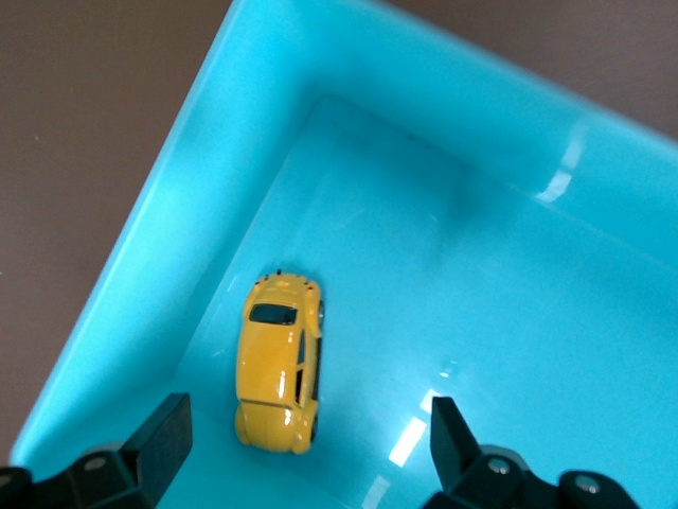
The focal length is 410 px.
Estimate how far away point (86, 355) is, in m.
0.18
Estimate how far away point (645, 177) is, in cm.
16.0
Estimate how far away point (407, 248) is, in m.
0.24
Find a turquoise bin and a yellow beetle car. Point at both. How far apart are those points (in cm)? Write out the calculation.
Turquoise bin: pixel (481, 220), depth ≈ 23.7 cm
Yellow beetle car: pixel (283, 313), depth ≈ 22.8 cm
Offset in the image plane ≈ 12.5 cm
Depth offset = 23.7 - 22.8 = 0.9 cm
Total distance = sqrt(offset in the image plane^2 + depth offset^2) = sqrt(12.5^2 + 0.9^2) = 12.5 cm
